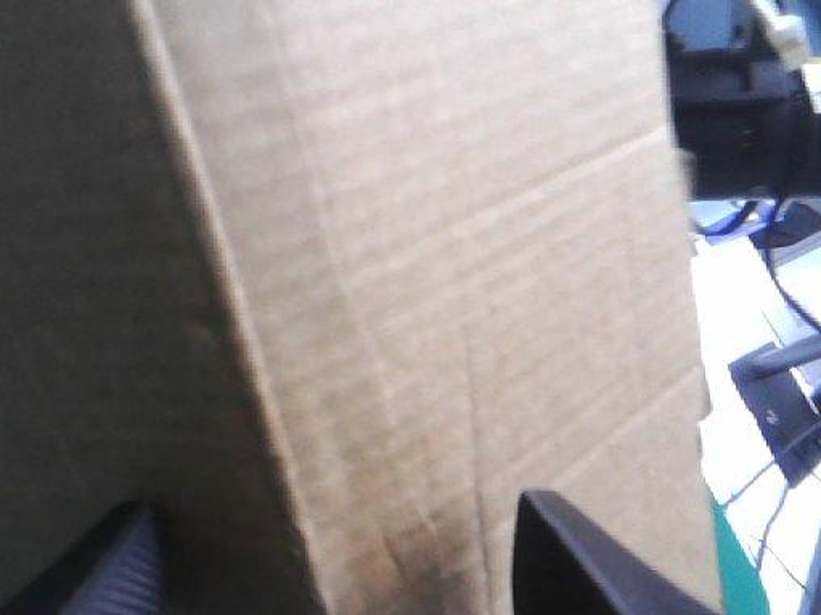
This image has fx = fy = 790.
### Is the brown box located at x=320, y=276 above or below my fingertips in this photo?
above

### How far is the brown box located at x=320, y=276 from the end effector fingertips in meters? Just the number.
0.043

